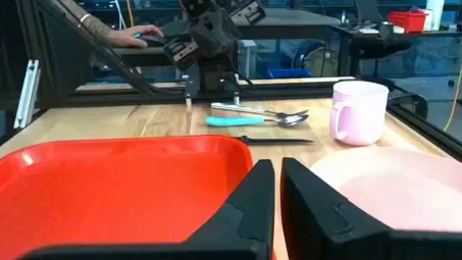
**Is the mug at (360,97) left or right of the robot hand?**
To bring the tool in line with the mug at (360,97), nudge it right.

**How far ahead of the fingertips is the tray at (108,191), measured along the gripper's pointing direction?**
The approach-axis offset between the TCP and the tray at (108,191) is 25.9 cm.

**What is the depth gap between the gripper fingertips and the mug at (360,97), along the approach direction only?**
Ignoring sideways offset, the mug at (360,97) is ahead of the fingertips along the tool axis by 38.1 cm.

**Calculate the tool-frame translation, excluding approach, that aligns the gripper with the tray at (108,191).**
Aligning the claw with the tray at (108,191) in the end effector's frame takes 18.1 cm left and 18.2 cm down.

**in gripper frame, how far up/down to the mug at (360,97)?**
The gripper's vertical error to the mug at (360,97), expressed in its own frame, is 9.7 cm down.

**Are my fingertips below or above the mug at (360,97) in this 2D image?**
In the 2D image, the fingertips are below the mug at (360,97).

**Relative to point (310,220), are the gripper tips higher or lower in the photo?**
The gripper tips are higher in the photo.

